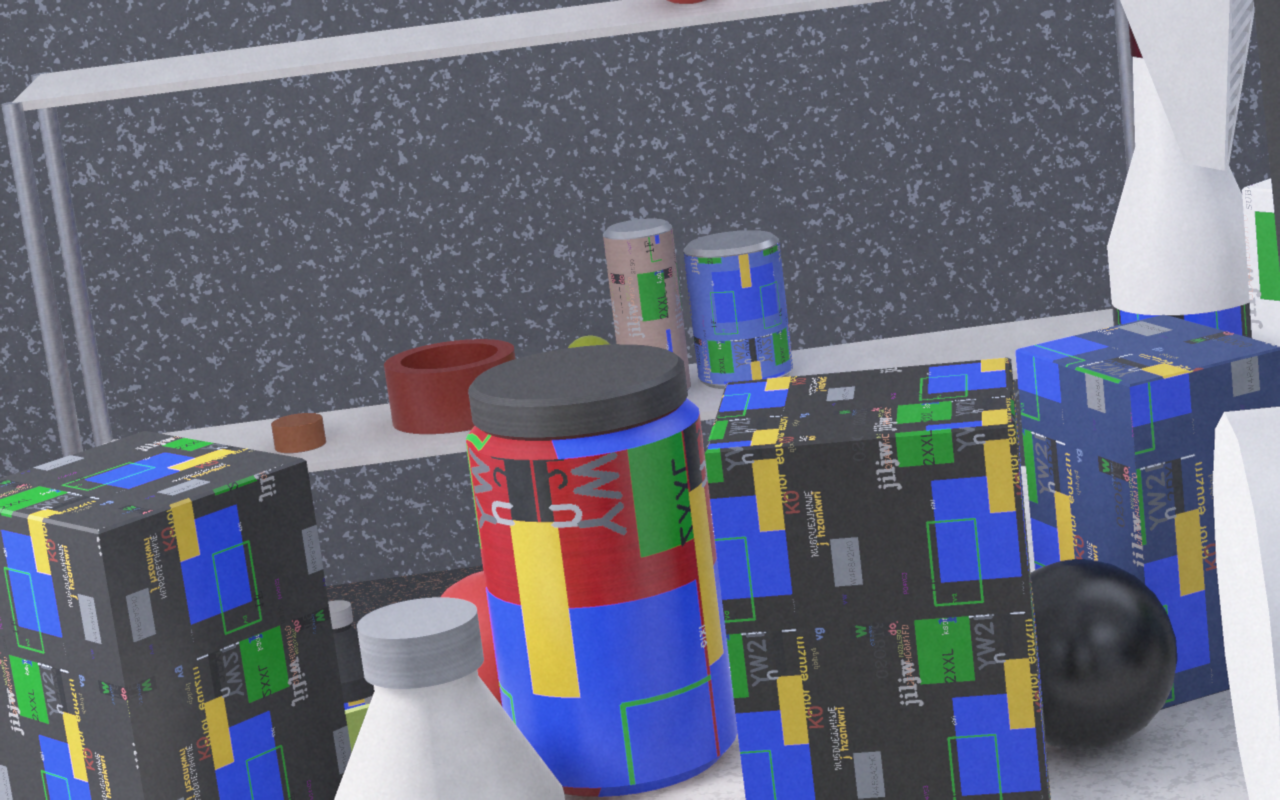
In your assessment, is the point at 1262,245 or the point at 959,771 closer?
the point at 959,771

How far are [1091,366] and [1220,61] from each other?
0.227 meters

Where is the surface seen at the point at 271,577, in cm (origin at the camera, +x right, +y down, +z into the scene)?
(-9.7, 4.7, 76.7)

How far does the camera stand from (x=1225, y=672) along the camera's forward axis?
106.5cm

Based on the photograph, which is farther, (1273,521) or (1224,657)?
(1224,657)

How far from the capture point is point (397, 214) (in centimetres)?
376.7

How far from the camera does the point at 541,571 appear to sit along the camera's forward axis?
1.017 metres

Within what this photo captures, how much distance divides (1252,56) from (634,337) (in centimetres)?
179.9

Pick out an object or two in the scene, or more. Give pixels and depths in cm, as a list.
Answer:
- ball (1099, 653): 99.3 cm

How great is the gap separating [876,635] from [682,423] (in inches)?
12.66

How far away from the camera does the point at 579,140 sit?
12.328 feet

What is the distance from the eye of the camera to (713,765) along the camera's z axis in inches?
41.59

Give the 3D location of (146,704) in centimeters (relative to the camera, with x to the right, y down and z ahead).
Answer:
(-12.5, 7.7, 74.2)

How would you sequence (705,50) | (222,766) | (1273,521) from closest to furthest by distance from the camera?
(1273,521)
(222,766)
(705,50)

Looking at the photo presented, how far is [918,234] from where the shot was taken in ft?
12.518

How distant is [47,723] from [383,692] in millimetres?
105

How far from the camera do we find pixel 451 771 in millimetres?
713

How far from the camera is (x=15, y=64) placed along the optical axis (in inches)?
145.26
